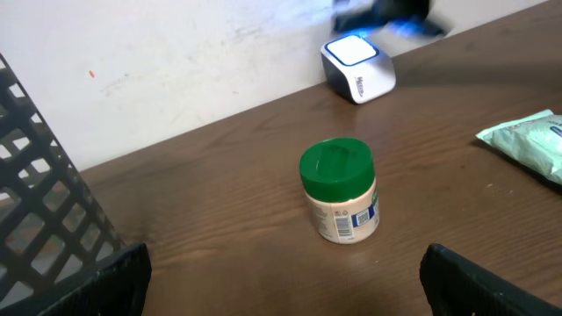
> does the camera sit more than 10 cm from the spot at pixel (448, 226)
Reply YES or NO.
YES
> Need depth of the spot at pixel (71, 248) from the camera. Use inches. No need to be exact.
It's 8 in away.
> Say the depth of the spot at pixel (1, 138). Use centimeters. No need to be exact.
It's about 18 cm away.
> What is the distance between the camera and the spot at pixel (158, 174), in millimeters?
Close to 493 mm.
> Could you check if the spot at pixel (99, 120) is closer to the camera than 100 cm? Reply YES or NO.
YES
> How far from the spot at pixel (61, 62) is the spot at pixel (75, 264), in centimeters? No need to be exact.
About 43 cm, straight-line.
